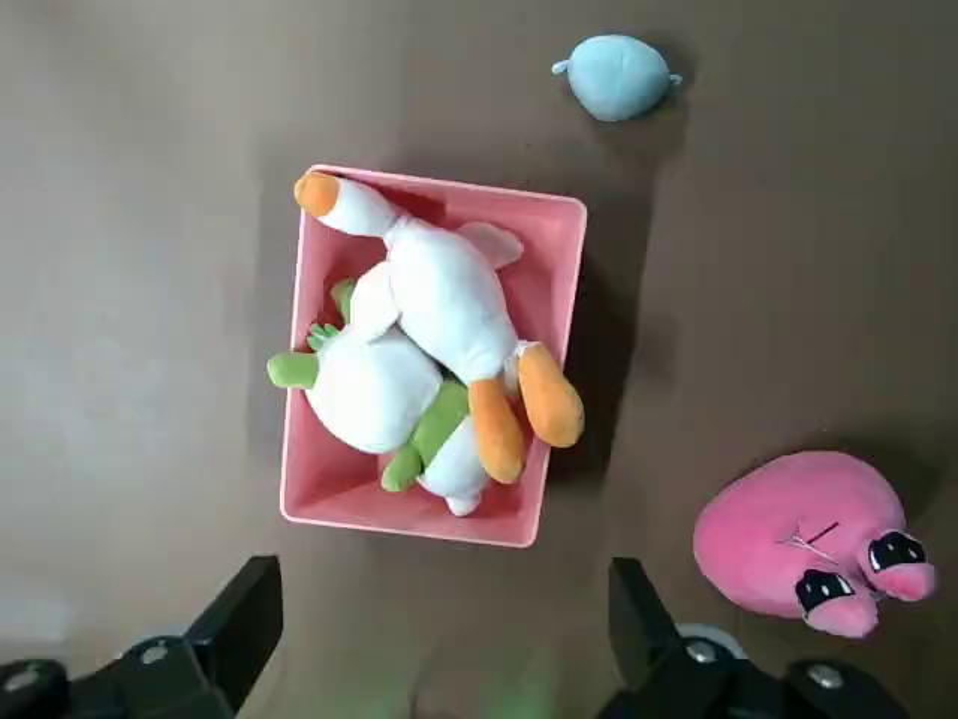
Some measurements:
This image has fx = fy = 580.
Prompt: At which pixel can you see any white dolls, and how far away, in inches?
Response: (436,292), 19 in

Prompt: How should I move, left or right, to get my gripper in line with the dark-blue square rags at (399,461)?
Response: Dark-blue square rags not found

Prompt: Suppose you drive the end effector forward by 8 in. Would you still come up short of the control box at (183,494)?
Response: Not found

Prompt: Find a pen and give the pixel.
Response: Not found

